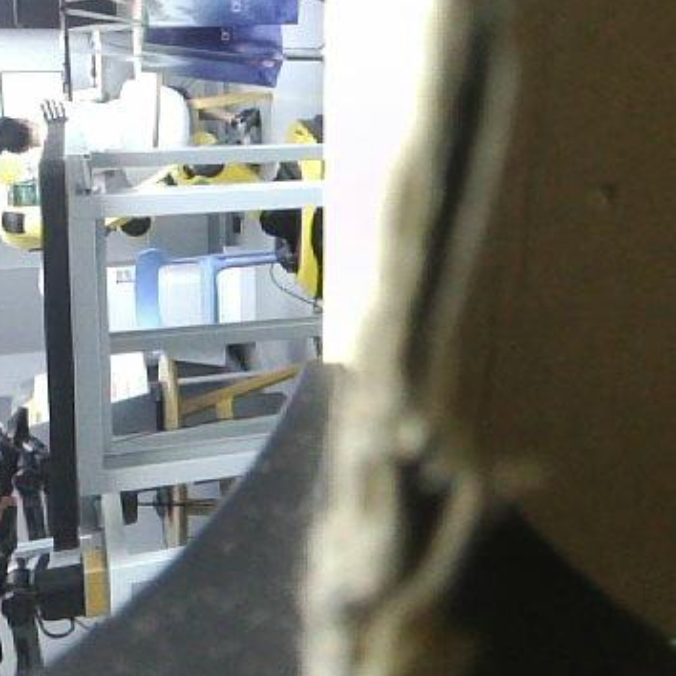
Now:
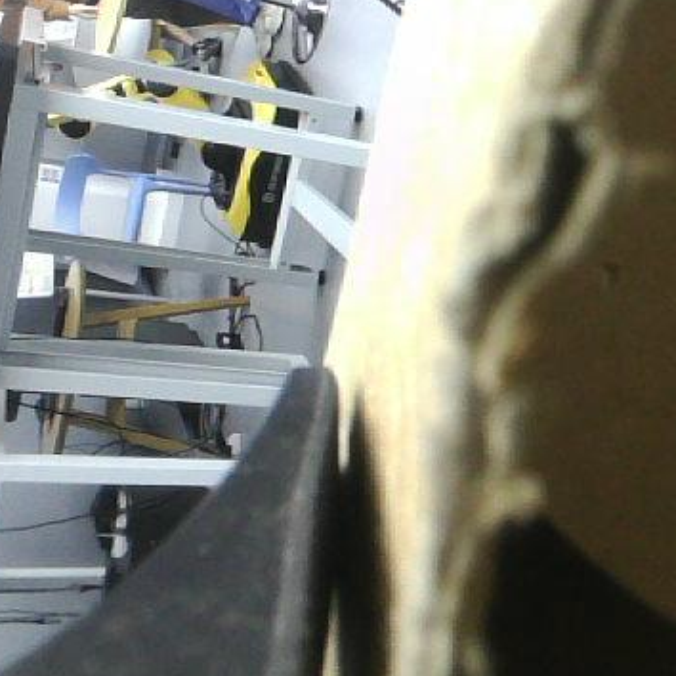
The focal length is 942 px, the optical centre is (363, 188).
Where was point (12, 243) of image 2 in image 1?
[96, 349]
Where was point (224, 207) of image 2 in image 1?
[293, 270]
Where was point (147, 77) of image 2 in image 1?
[194, 161]
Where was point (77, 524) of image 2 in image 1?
hidden
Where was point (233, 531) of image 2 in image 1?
on the gripper
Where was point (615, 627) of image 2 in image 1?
on the gripper
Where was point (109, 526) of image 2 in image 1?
hidden
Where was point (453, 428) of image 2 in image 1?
moved
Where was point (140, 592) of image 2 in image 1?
on the gripper
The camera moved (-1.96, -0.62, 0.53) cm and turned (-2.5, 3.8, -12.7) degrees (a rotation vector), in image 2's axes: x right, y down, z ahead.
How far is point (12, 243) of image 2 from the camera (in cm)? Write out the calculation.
Same point in image 1: (96, 349)
Lens distortion: small
With the camera's turn undone = (96, 349) rotated by (2.5, -3.8, 12.7) degrees = (4, 240)
Parallax in x = 4 - 12 = -8 px, too small to triangulate
Estimated depth ≈ 164.1 cm
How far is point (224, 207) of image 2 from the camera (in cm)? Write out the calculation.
Same point in image 1: (293, 270)
Lens distortion: small
With the camera's turn undone = (293, 270) rotated by (2.5, -3.8, 12.7) degrees = (219, 205)
Parallax in x = 219 - 224 = -5 px, too small to triangulate
Estimated depth ≈ 302.5 cm
